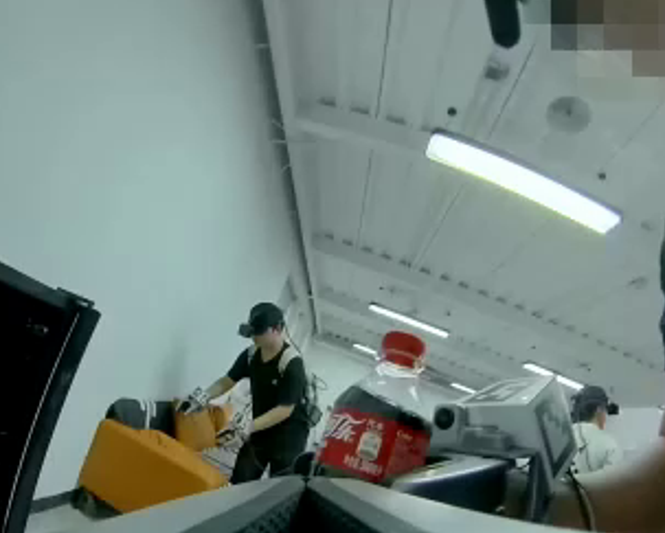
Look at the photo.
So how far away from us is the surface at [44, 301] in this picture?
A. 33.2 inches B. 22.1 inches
B
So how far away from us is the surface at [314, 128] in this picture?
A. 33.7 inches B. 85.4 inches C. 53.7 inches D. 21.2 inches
B
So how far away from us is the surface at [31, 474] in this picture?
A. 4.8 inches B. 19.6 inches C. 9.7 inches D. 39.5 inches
B
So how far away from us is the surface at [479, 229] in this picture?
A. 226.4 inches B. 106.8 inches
B
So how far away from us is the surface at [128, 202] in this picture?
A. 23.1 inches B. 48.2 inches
B
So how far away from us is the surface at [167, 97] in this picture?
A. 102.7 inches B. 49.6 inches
B
